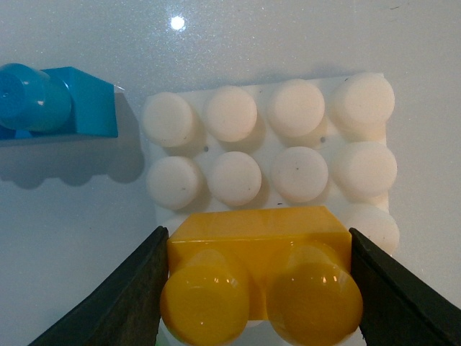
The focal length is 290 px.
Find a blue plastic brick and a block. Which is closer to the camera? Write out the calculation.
Blue plastic brick: pixel (52, 102), depth ~ 11.7 cm
Block: pixel (243, 266), depth ~ 9.0 cm
Comparison: 9.0 < 11.7
Answer: block
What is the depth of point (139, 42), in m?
0.16
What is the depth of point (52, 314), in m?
0.18
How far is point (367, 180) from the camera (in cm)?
12.9
